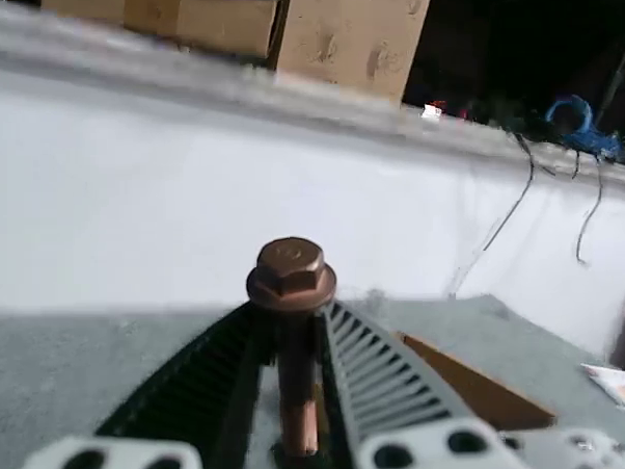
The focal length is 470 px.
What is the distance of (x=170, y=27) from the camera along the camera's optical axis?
0.403m

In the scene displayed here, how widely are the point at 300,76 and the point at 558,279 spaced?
0.761 metres

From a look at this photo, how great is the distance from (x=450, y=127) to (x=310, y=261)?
64.0 cm

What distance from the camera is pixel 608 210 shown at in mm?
1038

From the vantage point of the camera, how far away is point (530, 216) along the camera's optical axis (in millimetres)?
874

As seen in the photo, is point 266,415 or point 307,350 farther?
point 266,415

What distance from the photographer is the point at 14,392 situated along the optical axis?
325mm

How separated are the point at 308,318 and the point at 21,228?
0.387m

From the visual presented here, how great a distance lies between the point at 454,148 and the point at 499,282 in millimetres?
340

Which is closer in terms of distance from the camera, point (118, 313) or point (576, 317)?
point (118, 313)

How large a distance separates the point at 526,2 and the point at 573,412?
1.110 metres

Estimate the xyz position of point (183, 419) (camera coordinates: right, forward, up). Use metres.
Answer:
(-0.024, 0.088, -0.035)

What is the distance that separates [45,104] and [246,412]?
38.3 centimetres

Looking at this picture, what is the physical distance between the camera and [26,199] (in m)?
0.401

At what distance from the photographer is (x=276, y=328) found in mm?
116

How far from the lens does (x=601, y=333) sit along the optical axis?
1267 mm

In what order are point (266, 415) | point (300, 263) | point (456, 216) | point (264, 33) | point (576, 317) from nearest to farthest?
point (300, 263)
point (266, 415)
point (264, 33)
point (456, 216)
point (576, 317)

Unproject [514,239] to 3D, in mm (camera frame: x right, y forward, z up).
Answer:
(375, 876, -10)

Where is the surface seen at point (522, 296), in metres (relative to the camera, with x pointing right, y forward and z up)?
(0.437, 0.981, -0.129)

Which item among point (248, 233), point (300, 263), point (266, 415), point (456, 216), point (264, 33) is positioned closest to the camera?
point (300, 263)

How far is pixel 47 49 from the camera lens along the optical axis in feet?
1.206

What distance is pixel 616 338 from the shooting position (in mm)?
1331

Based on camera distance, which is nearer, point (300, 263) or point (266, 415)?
point (300, 263)
